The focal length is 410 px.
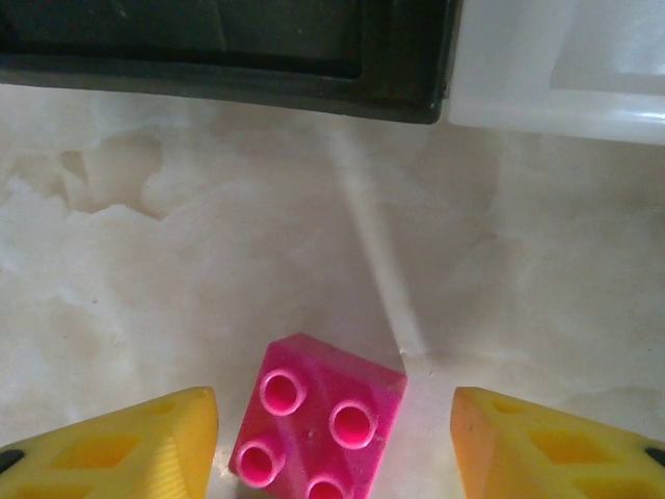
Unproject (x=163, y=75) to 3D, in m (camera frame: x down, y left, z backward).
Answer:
(-0.039, 0.037, -0.090)

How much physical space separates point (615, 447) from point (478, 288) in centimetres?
4.3

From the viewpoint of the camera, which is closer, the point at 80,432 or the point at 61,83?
the point at 80,432

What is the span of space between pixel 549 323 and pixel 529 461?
0.043 metres

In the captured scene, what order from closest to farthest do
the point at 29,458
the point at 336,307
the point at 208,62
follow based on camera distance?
the point at 29,458, the point at 208,62, the point at 336,307

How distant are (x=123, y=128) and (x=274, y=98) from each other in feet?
0.231

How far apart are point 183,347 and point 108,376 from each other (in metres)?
0.028

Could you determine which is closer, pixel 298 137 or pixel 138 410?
pixel 138 410

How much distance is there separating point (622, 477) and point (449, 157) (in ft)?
0.243

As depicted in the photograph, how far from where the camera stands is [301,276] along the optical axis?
0.111 metres

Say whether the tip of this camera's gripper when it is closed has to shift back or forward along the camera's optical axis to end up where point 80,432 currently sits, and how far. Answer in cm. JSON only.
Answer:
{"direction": "back", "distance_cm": 2.4}

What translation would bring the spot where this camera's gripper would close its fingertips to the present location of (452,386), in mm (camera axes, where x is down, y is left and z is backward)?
(-3, -29, -6)

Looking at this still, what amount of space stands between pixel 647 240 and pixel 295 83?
0.085 m

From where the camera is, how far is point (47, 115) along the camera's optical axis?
13.8 centimetres

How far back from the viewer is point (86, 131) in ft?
0.437

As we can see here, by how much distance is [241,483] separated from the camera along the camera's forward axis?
4.35 inches

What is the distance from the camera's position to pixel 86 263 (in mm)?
129

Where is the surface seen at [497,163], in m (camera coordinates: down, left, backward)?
(-0.022, -0.041, -0.101)

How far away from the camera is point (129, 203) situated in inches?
4.99

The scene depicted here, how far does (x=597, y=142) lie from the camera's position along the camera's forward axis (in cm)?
9.6

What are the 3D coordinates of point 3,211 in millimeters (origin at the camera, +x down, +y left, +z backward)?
(-15, 113, -139)

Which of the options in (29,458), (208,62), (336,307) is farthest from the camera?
(336,307)

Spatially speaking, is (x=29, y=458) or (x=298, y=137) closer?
(x=29, y=458)

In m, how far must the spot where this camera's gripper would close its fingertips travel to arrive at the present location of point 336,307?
0.026

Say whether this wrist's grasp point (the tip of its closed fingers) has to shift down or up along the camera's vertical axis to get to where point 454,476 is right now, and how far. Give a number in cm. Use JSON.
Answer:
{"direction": "down", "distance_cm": 1.8}

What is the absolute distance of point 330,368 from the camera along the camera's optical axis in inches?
3.46

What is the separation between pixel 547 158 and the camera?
9.8cm
